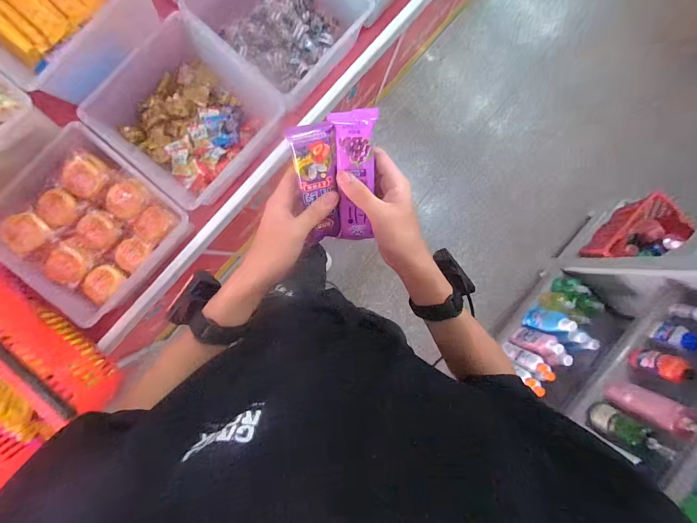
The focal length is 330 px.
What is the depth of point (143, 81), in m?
0.68
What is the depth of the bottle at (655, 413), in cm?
99.8
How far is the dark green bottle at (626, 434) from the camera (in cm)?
98.4
